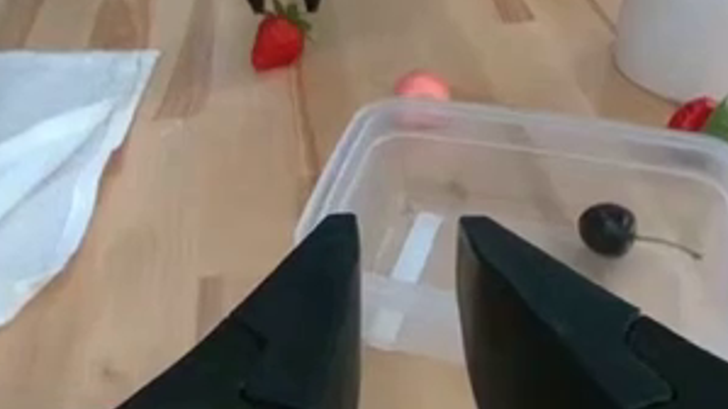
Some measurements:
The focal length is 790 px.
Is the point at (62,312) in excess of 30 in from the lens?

No.

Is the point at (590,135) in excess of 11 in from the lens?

Yes.

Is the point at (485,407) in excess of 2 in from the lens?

Yes.

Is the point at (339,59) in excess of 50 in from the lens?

No.

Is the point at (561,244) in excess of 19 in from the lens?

No.

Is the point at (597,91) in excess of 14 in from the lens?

Yes.

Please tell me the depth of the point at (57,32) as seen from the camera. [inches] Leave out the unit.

21.4

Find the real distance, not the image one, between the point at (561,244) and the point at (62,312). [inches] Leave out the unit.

8.8

